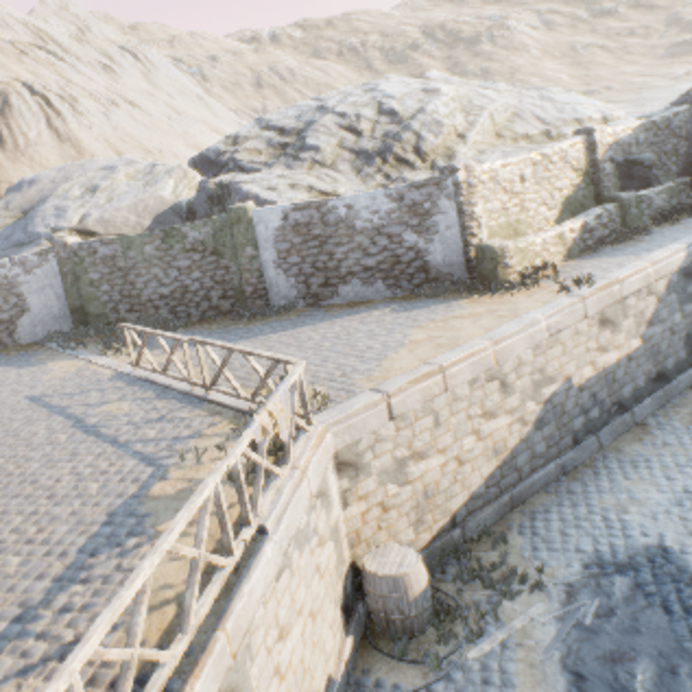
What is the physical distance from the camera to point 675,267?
18.6 m

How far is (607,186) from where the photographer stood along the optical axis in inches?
882

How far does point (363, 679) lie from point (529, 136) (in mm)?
22767

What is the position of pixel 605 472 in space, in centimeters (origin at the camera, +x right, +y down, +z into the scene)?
(514, 248, 1590)

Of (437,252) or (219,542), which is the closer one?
(219,542)

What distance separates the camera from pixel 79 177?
2601 centimetres

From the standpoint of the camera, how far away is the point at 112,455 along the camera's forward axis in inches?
469

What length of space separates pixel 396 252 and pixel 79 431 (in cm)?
971

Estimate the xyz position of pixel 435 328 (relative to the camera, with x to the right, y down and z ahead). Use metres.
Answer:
(1.84, -0.46, 16.01)

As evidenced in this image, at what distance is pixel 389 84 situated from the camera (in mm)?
31763

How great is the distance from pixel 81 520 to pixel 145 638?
3130 millimetres

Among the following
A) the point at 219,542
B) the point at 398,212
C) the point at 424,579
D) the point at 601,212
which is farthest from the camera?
the point at 601,212

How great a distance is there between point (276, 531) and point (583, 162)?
671 inches

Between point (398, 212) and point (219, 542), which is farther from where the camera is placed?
point (398, 212)

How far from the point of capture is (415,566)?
11643mm

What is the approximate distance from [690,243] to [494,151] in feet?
28.9

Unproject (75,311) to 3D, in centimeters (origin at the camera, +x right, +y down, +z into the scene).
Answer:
(-890, -115, 2175)

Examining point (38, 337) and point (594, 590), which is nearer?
point (594, 590)

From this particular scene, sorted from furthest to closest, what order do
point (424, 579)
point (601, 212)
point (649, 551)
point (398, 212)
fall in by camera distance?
point (601, 212) > point (398, 212) > point (649, 551) > point (424, 579)

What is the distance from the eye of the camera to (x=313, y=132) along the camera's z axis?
89.4 feet

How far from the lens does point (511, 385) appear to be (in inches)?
582

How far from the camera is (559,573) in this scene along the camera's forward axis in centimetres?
1296

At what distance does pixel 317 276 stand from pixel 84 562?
12.2 meters
